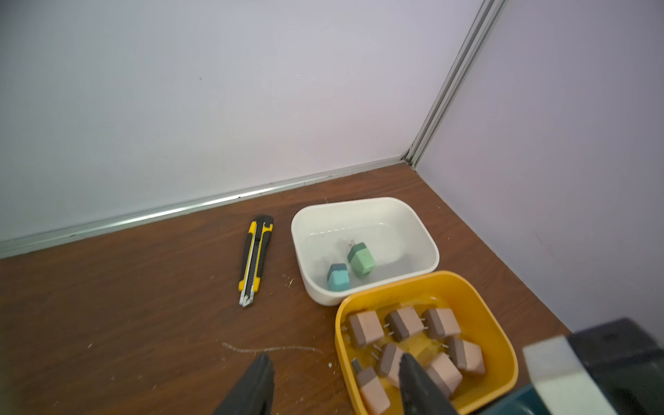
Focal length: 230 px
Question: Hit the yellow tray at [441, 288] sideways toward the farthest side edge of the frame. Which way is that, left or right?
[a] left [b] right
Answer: a

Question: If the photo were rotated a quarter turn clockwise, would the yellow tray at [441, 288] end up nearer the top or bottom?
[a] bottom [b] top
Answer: a

